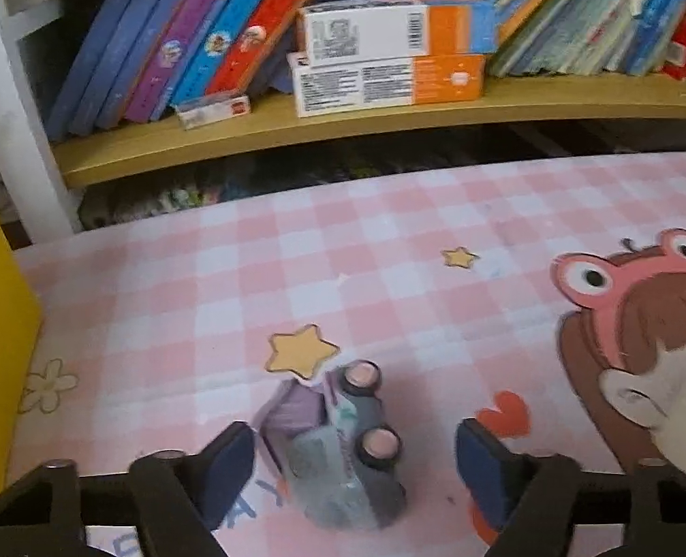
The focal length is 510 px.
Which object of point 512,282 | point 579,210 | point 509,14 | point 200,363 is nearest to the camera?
point 200,363

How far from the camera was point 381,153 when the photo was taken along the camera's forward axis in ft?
1.694

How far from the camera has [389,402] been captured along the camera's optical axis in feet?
0.720

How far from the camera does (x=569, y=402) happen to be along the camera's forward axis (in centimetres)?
20.8

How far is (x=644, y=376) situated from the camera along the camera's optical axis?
21.4 cm

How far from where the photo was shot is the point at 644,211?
323mm

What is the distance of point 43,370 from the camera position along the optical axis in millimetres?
247

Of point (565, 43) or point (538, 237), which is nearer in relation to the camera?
point (538, 237)

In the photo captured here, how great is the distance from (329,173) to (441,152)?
0.138 metres

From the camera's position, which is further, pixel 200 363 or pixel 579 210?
pixel 579 210

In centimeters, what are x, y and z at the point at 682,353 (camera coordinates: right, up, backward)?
(17.8, -3.7, -22.1)

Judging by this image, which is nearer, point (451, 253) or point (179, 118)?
point (451, 253)

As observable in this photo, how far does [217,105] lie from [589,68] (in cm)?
35.7

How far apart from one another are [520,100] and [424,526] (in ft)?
1.120

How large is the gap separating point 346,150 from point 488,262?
26.5 centimetres

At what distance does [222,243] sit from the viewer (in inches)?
12.66

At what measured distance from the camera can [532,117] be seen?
387 millimetres

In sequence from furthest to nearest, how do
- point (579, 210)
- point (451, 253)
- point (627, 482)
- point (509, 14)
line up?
point (509, 14)
point (579, 210)
point (451, 253)
point (627, 482)

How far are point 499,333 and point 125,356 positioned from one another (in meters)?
0.195

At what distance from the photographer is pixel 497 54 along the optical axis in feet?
1.372

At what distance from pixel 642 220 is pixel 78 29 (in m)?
0.472

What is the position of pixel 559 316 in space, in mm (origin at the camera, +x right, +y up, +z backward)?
(114, -19, -251)

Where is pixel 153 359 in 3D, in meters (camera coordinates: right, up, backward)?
(-0.098, -0.041, -0.248)
